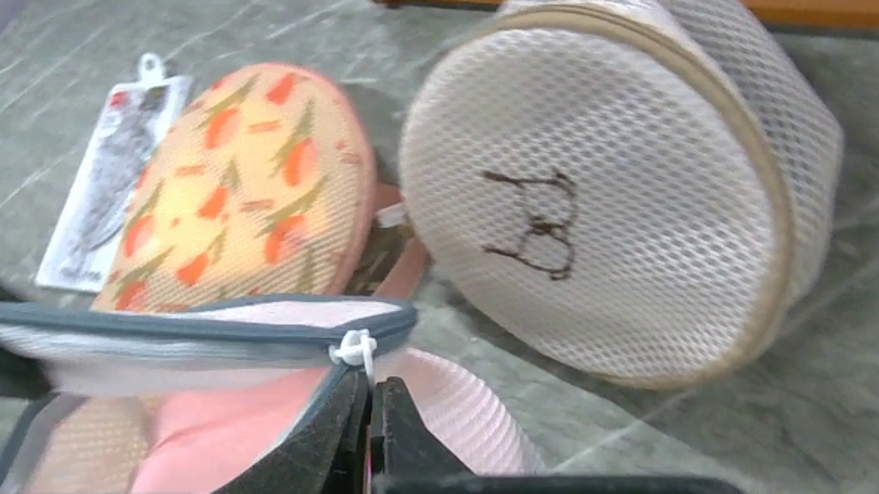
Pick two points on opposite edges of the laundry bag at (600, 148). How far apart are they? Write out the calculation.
Actual size: about 14.0 cm
Edge pixels: (478, 30), (780, 322)
Size in pixels = sqrt((780 - 478)^2 + (322 - 30)^2) = 420 px
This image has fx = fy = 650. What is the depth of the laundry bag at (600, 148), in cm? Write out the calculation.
Depth = focal length * actual size / size in pixels = 650 * 14.0 / 420 = 21.7 cm
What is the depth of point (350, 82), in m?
0.429
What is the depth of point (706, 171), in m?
0.199
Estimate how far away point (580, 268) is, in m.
0.259
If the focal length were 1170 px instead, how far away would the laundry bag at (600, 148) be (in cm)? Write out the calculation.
Depth = focal length * actual size / size in pixels = 1170 * 14.0 / 420 = 39.0 cm
